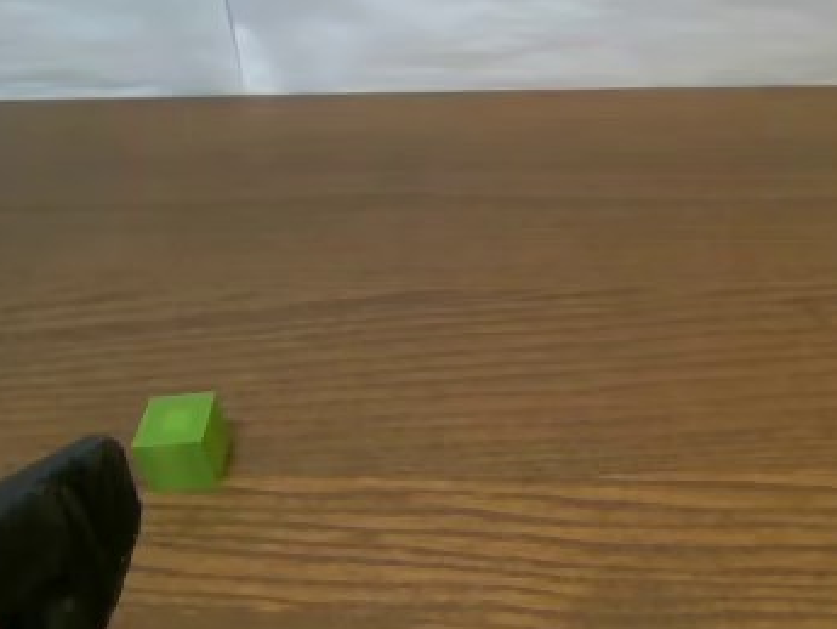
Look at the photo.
As far as I can tell, the green cube is 29.9 centimeters from the camera.
The span of the green cube from edge to edge is 3.5 centimeters.
